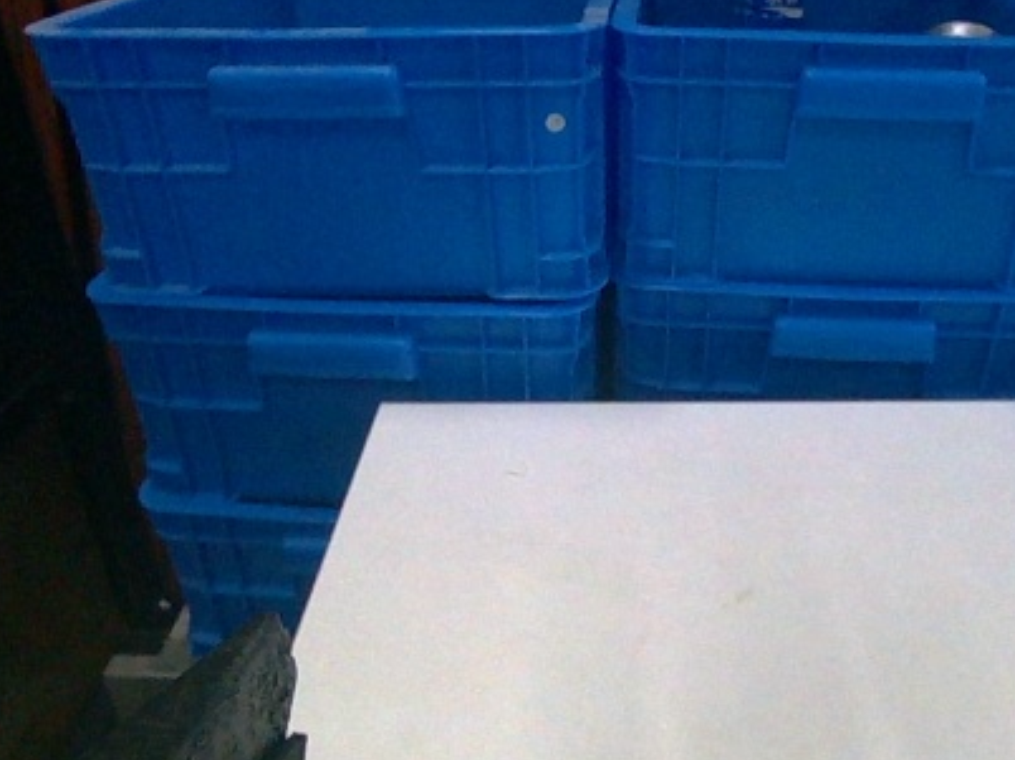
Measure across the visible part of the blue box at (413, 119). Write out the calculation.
True span ~ 29.8 cm
Edge pixels: (71, 119), (604, 119)
Span in the image = 604 - 71 = 533 px
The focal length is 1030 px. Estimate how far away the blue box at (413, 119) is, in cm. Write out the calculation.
Distance = focal length * true span / span in the image = 1030 * 29.8 / 533 = 57.6 cm
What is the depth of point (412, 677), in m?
0.43
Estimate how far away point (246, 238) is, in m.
0.60
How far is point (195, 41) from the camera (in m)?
0.54
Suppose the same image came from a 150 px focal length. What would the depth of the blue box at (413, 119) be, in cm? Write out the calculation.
Distance = focal length * true span / span in the image = 150 * 29.8 / 533 = 8.4 cm
